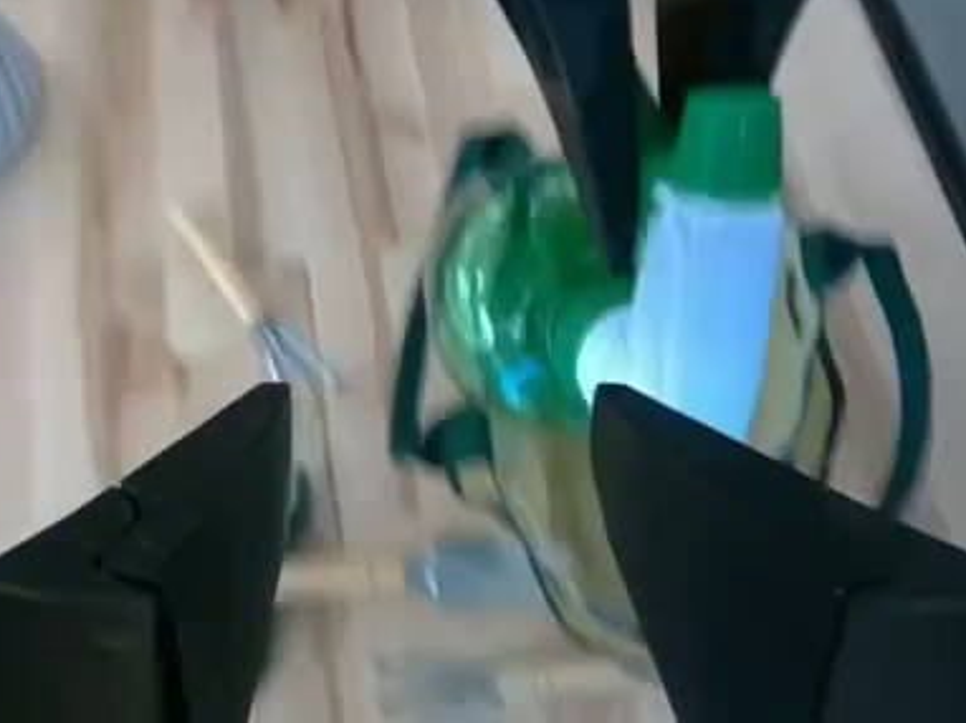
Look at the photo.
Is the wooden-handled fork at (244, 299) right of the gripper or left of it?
Left
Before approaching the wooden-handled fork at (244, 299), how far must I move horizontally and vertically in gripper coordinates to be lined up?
Left 8.6 cm, then down 12.1 cm
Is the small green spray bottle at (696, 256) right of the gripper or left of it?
Right
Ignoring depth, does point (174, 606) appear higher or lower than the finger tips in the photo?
Lower
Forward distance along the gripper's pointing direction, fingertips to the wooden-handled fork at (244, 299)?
About 34.8 cm
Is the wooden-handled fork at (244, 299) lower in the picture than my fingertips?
No
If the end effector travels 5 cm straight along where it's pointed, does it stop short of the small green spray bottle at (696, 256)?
No
